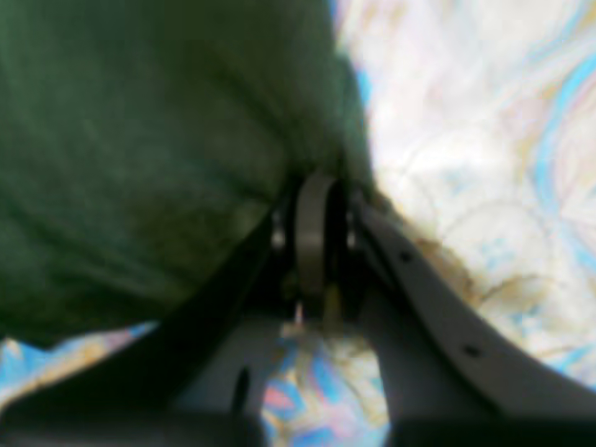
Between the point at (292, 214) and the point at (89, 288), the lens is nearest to the point at (292, 214).
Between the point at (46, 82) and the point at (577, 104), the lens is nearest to the point at (577, 104).
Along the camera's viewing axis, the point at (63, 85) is 12 cm out.
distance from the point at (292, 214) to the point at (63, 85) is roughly 9 cm
